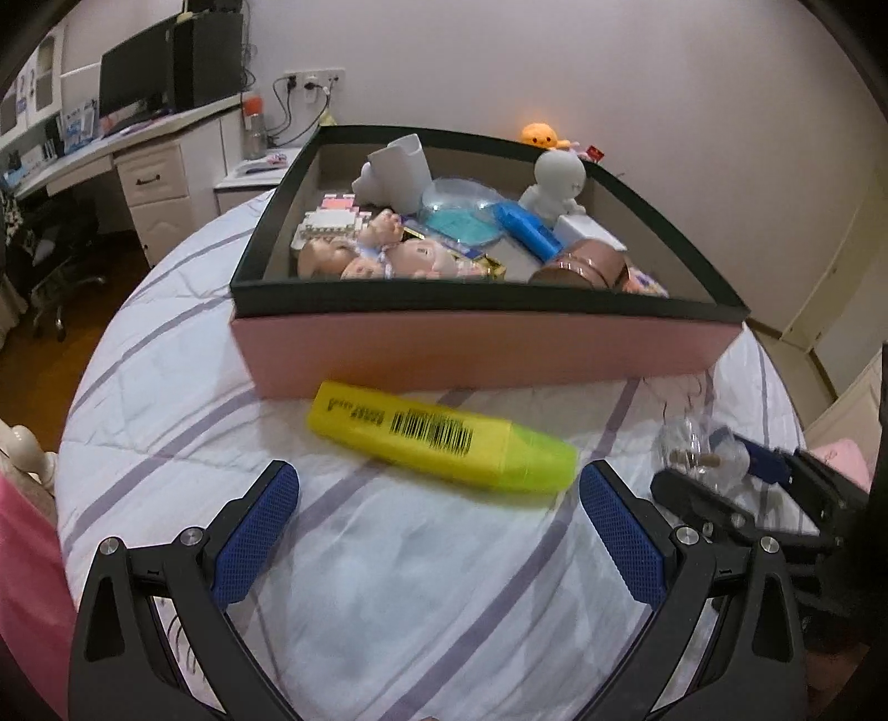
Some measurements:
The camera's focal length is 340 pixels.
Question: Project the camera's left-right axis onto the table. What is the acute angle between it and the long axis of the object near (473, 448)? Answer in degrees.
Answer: 12

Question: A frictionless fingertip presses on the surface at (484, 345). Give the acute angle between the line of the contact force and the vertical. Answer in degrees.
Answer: 90

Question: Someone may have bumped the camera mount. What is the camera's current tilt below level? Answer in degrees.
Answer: 49

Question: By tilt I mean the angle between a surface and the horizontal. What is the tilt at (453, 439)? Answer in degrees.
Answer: 11

